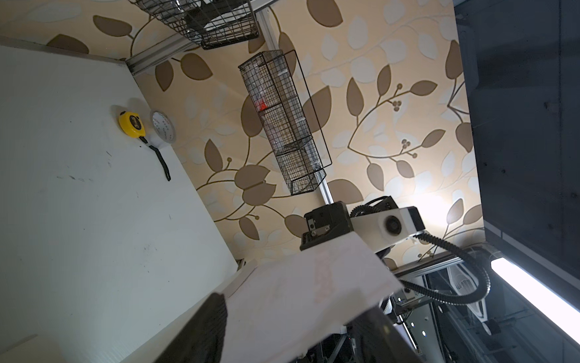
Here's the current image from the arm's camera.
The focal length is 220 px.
<question>What's the straight distance from pixel [238, 158] over to the tape measure at [132, 124]?</question>
<answer>0.325 m</answer>
<question>What's the straight distance from pixel [309, 179] over to pixel [327, 67]?</question>
<answer>0.337 m</answer>
<question>What's the straight distance from pixel [133, 348] over to pixel [369, 106]?</question>
<answer>0.808 m</answer>
